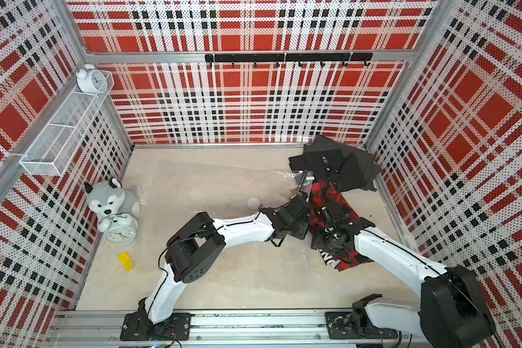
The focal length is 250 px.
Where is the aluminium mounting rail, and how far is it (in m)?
(273, 325), 0.761 m
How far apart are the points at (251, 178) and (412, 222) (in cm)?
65.6
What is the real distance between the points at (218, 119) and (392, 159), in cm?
79.5
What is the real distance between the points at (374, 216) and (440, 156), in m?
0.31
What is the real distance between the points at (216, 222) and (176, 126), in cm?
78.7
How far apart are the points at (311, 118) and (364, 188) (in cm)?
39.5
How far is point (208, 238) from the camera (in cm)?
55.3
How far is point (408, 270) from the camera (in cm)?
47.7
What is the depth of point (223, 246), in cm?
51.2
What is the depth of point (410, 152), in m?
0.98
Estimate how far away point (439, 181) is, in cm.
84.4
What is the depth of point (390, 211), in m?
1.04
